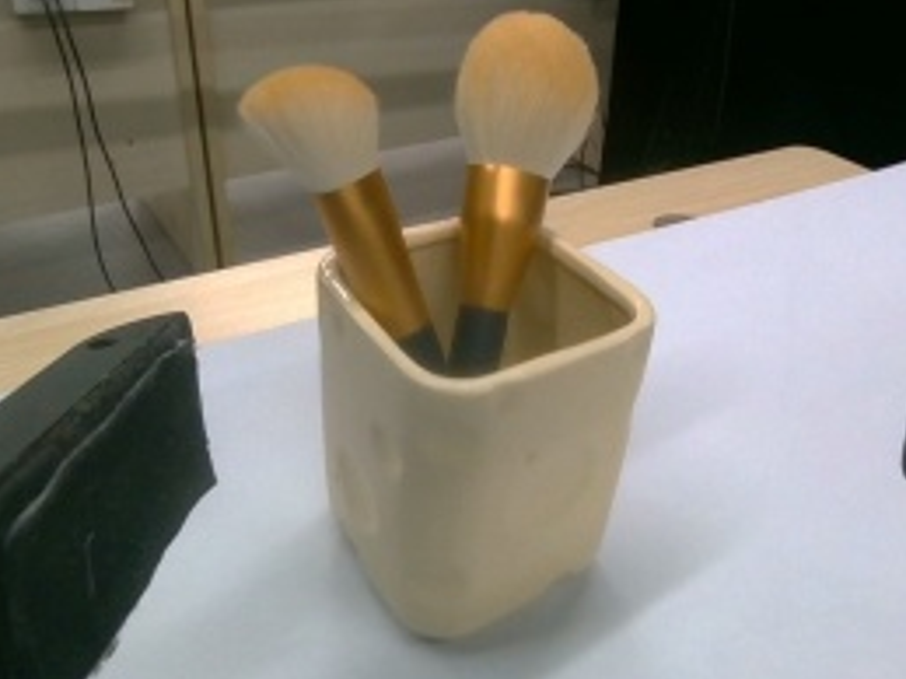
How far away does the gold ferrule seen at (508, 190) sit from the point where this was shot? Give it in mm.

I'd estimate 239mm.

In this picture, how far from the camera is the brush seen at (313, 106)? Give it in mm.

About 187mm from the camera.

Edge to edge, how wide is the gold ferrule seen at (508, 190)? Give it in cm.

That'd be about 2.2cm.

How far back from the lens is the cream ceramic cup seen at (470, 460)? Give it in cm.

Close to 19.5cm.

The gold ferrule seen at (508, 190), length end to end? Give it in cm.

Roughly 4.3cm at its longest.

